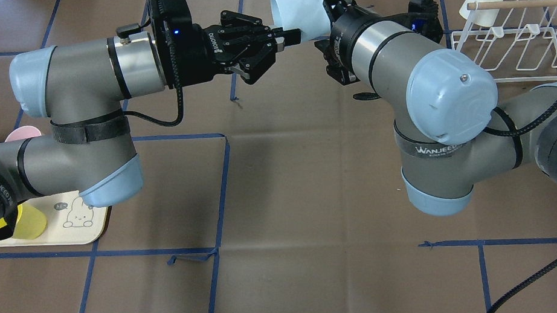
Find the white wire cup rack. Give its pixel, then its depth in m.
(530, 40), 0.947 m
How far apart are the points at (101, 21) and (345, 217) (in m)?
0.78
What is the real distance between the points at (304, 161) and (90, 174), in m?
0.43
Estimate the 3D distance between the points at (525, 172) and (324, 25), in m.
0.51
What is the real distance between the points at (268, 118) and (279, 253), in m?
0.28
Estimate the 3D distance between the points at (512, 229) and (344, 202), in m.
0.32
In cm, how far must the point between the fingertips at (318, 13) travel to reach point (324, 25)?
2.8
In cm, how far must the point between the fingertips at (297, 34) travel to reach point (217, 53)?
11.6
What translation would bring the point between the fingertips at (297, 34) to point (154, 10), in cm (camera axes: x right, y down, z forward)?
-14.1, 0.7, -13.2
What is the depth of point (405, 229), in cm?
79.4
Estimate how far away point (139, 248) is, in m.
0.80
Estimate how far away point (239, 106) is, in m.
0.93
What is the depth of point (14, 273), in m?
0.80
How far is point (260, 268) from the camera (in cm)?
78.1
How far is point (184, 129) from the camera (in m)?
0.91
